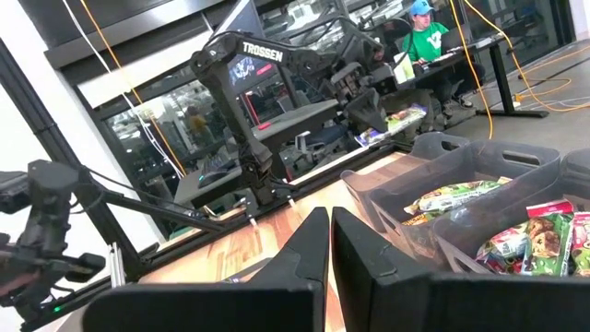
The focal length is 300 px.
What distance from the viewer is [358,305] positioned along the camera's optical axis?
70 mm

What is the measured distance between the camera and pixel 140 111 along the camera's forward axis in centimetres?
344.5

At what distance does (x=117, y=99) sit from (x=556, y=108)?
4.51 m

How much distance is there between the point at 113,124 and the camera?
11.291 feet

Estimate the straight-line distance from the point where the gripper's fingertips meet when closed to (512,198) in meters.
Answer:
0.30

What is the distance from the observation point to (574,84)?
3030mm

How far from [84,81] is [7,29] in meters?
0.70

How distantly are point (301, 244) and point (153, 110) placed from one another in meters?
3.85

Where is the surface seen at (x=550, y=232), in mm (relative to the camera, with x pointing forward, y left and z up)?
(276, -233, -62)

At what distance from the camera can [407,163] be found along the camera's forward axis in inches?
27.41

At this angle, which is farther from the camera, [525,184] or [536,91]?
[536,91]

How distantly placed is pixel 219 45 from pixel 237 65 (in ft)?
2.79

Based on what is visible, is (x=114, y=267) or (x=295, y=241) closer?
(x=295, y=241)

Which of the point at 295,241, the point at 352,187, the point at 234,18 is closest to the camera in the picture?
the point at 295,241

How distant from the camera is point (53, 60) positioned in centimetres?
315.2

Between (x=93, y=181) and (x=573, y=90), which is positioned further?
(x=573, y=90)

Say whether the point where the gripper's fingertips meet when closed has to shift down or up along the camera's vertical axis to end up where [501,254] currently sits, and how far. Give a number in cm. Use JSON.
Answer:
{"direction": "down", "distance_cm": 6.6}

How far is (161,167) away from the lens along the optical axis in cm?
356.9

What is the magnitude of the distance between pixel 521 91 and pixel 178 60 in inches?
157.14

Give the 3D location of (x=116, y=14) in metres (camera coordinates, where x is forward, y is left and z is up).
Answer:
(3.217, 2.010, 1.654)

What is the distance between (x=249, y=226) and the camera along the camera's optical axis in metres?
0.76

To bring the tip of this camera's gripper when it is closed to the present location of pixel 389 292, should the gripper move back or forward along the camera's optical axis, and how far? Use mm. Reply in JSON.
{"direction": "back", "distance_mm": 57}

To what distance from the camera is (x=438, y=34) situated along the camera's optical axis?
2857 mm

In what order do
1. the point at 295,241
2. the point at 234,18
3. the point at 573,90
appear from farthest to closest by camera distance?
the point at 573,90, the point at 234,18, the point at 295,241

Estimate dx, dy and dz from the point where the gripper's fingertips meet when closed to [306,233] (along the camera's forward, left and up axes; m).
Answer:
(-0.029, 0.009, 0.000)

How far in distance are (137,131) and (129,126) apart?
0.10m

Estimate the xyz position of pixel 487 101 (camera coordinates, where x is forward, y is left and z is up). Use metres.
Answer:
(3.502, -2.194, 0.761)
